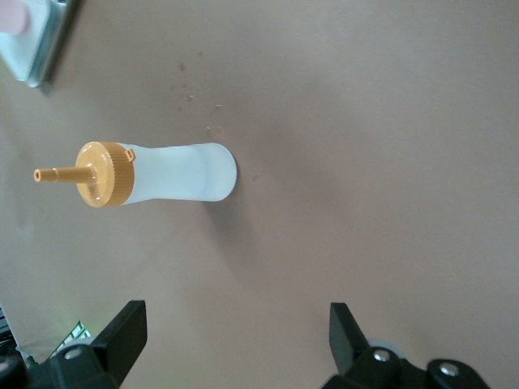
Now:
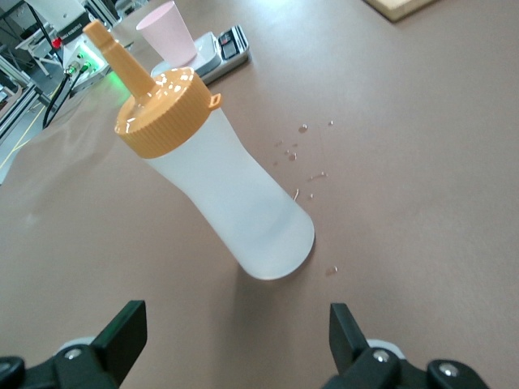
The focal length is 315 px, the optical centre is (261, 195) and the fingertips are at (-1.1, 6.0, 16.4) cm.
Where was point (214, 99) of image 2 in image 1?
[128, 153]
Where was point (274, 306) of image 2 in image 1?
[234, 211]
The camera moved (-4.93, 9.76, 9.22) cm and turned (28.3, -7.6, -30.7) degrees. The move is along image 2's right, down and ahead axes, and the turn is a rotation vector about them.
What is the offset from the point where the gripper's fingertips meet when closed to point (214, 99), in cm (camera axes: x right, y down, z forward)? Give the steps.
In image 1: (128, 153)
Lens distortion: small
With the camera's turn undone = (128, 153) rotated by (-28.3, 7.6, 30.7) degrees = (171, 253)
Shift in y = 253 - 99 = 154 px
Pixels from centre = 253 - 195 = 58 px
Depth = (focal length · move down - pixels from centre · move ahead) / shift = (315 · 9.76 - 58 · 9.22) / 154 = (3074.4 - 534.76) / 154 = 2539.64 / 154 = 16.5 cm
Right of the camera = (x - centre x) · depth / focal length = (214 - 261) · 16.5 / 315 = -2.5 cm
Down from the camera = (y - centre y) · depth / focal length = (99 - 195) · 16.5 / 315 = -5.0 cm
Offset = (right, down, depth) - fingertips = (-2.5, -5.0, 16.5) - (-1.1, 6.0, 16.4) = (-1.4, -11.0, 0.1) cm
Between the fingers? no
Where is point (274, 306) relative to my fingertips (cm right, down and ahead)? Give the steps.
In image 1: (234, 211)
Lens distortion: small
With the camera's turn undone = (234, 211) rotated by (-28.3, 7.6, 30.7) degrees = (223, 369)
Shift in y = 369 - 306 = 63 px
Pixels from centre = 369 - 195 = 174 px
Depth = (focal length · move down - pixels from centre · move ahead) / shift = (315 · 9.76 - 174 · 9.22) / 63 = (3074.4 - 1604.28) / 63 = 1470.12 / 63 = 23.3 cm
Right of the camera = (x - centre x) · depth / focal length = (274 - 261) · 23.3 / 315 = 1.0 cm
Down from the camera = (y - centre y) · depth / focal length = (306 - 195) · 23.3 / 315 = 8.2 cm
Offset = (right, down, depth) - fingertips = (1.0, 8.2, 23.3) - (-1.1, 6.0, 16.4) = (2.1, 2.2, 6.9) cm
Between the fingers? no
